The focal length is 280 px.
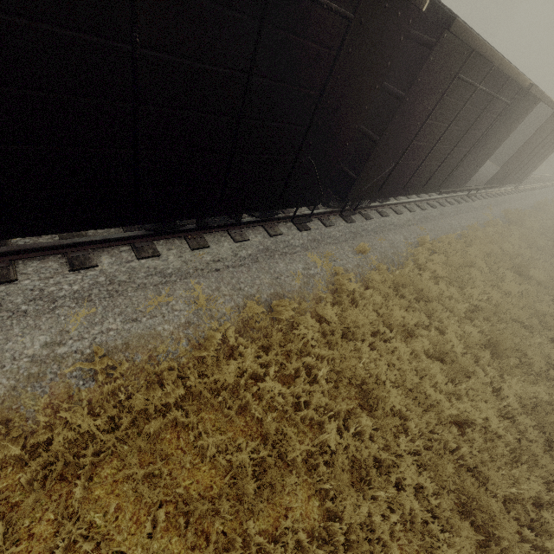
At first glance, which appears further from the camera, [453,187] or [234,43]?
[453,187]

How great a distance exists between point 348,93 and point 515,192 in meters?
24.0

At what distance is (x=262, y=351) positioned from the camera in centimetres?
552

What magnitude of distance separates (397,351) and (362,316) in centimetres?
105

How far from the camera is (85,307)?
14.3 feet

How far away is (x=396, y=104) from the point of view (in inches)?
220

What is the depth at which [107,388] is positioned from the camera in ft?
12.9

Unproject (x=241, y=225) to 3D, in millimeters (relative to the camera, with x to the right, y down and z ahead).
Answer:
(-872, -1251, 6727)

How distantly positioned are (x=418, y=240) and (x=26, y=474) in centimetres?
1124

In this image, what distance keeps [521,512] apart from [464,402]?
1802mm

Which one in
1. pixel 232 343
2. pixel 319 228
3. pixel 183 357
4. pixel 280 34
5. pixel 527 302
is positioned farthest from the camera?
pixel 527 302

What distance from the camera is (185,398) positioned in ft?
14.6

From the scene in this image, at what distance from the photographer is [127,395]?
413 cm

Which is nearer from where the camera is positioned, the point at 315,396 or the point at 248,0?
the point at 248,0

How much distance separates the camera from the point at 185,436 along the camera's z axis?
4.04 metres

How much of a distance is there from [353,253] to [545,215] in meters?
22.9

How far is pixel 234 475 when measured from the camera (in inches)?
158

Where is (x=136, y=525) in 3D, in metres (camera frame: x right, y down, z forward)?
(-1.70, 3.01, 3.35)

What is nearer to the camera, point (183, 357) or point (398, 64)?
point (183, 357)

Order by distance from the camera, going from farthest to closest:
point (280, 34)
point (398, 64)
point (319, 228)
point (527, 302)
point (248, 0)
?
1. point (527, 302)
2. point (319, 228)
3. point (398, 64)
4. point (280, 34)
5. point (248, 0)

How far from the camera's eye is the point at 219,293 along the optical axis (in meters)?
5.43

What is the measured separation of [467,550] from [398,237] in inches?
315
